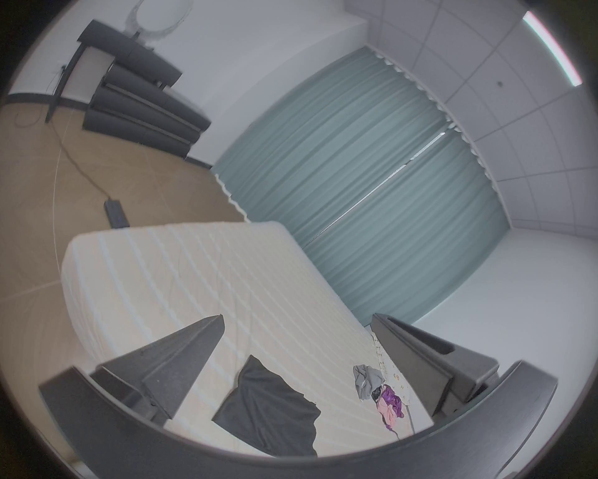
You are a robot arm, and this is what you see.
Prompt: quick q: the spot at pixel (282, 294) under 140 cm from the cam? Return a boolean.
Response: True

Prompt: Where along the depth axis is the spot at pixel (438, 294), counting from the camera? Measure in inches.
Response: Approx. 61.3 in.

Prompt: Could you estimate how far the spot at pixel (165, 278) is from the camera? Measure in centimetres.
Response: Approx. 33.2 cm.

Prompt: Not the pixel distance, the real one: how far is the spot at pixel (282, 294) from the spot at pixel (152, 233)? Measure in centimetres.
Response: Approx. 58.9 cm.

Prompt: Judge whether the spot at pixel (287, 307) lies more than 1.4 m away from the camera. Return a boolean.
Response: False

